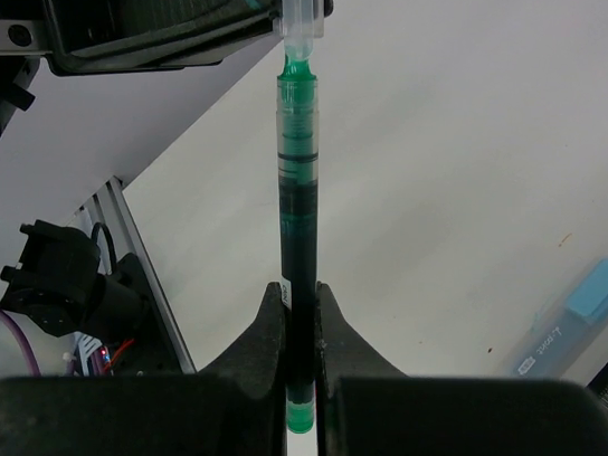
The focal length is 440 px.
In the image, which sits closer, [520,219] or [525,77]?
[520,219]

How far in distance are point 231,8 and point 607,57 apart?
403 millimetres

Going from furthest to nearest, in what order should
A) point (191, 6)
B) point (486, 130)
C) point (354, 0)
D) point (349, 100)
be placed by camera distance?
point (354, 0), point (349, 100), point (486, 130), point (191, 6)

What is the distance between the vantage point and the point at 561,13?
0.424 metres

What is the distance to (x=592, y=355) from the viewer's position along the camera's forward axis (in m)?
0.266

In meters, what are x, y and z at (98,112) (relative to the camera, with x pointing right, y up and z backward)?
(-0.308, 0.174, -0.659)

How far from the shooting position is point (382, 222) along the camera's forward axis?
0.401m

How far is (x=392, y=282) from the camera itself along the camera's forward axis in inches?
14.33

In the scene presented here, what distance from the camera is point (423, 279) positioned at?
0.351m

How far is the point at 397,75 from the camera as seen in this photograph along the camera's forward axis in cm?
49.9

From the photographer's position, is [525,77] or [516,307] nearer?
[516,307]

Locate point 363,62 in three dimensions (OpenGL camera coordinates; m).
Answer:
(0.074, 0.206, -0.543)

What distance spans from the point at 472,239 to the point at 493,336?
8.1 centimetres

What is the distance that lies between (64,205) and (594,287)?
726 mm

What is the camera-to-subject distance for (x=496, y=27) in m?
0.459

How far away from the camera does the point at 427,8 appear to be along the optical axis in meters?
0.535

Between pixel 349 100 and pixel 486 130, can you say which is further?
pixel 349 100

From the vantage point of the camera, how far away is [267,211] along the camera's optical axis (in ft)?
1.599

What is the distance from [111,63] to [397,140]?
1.159 feet

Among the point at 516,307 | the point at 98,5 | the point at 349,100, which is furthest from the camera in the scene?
the point at 349,100

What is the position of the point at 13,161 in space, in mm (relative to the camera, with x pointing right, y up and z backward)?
(-425, 97, -640)

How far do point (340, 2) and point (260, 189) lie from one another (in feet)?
1.102

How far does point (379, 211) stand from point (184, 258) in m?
0.243
